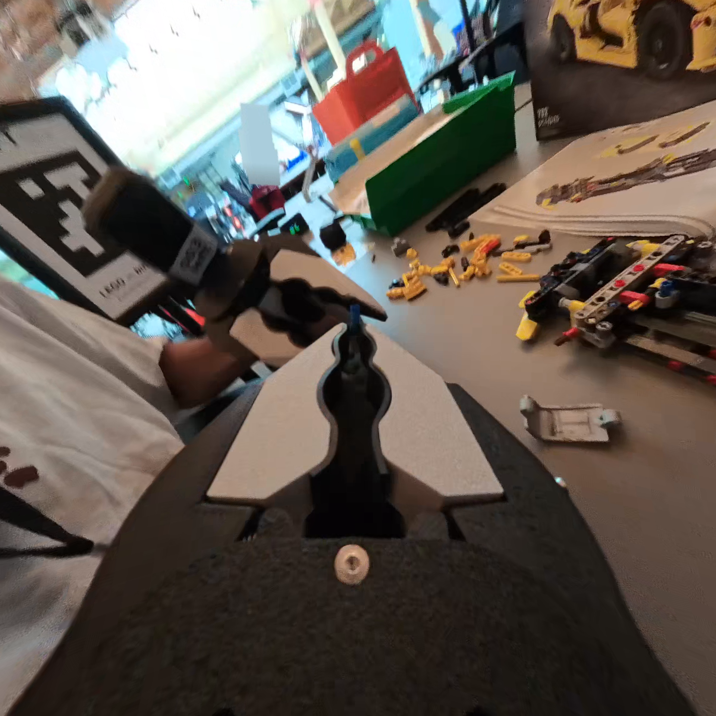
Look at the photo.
(1) How much extra depth does the open manual located at (604, 194) have over the small blue pin located at (354, 314)? (Unit: meters) Format: JSON
Solution: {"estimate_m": 0.16}
(2) Could you work out the distance between pixel (92, 372) and the small blue pin located at (354, 314)? (Unit: meters) Format: JSON
Solution: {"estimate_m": 0.27}
(3) How far is pixel (53, 225) from me, looking through this camera? (Unit: meters) Format: JSON
Solution: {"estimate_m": 0.45}
(4) Estimate the camera's range to pixel (684, 681). (Unit: meters) Format: JSON
Solution: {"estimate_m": 0.10}
(5) how far the open manual located at (604, 194) from pixel (267, 18)
(Unit: meters) Format: JSON
Solution: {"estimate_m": 6.32}
(6) Do you think pixel (201, 55) or pixel (49, 49) is closer to the camera? Format: JSON
Solution: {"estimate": "pixel (49, 49)"}
(7) Need to know how much deeper pixel (267, 18) is than pixel (506, 282). (Unit: meters) Format: JSON
Solution: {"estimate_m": 3.98}
